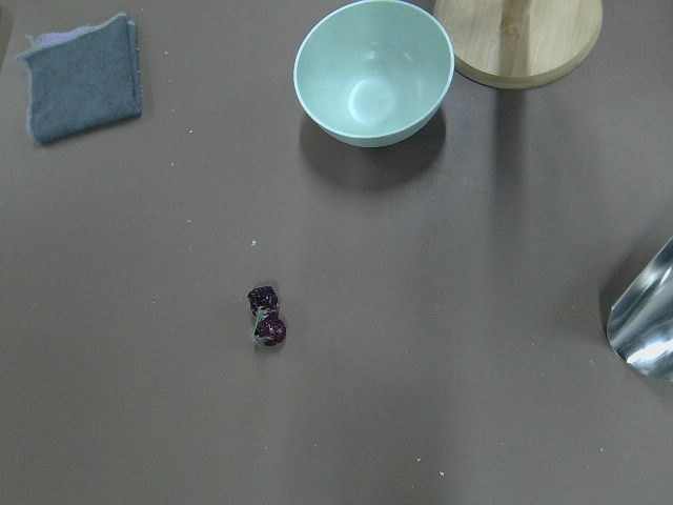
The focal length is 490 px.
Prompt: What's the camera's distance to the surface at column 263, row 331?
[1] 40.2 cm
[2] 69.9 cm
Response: 1

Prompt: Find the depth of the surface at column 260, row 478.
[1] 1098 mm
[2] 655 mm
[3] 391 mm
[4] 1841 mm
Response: 3

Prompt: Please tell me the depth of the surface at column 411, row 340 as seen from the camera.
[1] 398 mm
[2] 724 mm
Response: 1

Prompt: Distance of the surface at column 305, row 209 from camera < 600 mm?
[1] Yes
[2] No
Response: 1

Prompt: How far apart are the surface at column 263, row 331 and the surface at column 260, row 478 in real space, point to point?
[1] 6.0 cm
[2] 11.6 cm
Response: 2

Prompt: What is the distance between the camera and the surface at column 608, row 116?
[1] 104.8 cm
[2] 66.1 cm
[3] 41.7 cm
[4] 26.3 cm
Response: 3

